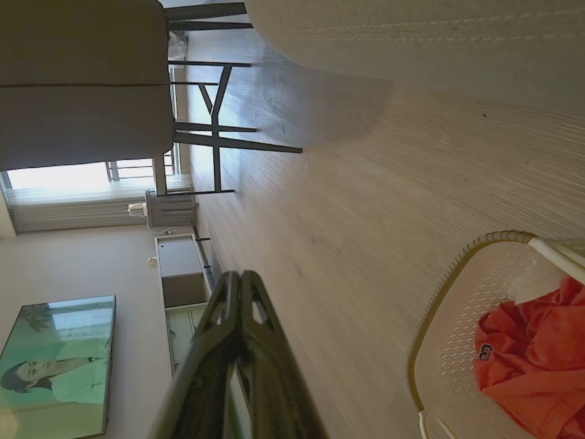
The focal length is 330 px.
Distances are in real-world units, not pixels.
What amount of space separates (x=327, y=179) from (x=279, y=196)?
0.407 m

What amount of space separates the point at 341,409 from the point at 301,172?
751 mm

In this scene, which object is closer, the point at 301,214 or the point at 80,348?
the point at 301,214

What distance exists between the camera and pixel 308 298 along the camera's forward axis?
119.9 cm

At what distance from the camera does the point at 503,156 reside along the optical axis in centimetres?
51.8

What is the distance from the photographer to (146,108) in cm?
87.3

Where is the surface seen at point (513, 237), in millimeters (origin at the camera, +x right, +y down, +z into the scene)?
(219, 18, 371)

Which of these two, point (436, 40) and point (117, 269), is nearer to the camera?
point (436, 40)

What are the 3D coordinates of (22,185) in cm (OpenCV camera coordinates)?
(-325.6, -42.0, 356.5)

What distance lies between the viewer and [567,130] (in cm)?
44.3

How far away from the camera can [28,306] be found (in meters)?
2.517

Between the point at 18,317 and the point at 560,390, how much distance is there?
10.784ft

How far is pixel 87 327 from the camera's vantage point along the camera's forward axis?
241.4cm

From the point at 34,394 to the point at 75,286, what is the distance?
4.079ft

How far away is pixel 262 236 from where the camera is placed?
164.0 centimetres

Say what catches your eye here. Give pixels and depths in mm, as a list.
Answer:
- lit TV (42, 368): 2034 mm

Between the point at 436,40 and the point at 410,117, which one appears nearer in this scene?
the point at 436,40

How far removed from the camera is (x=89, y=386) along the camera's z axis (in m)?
1.985
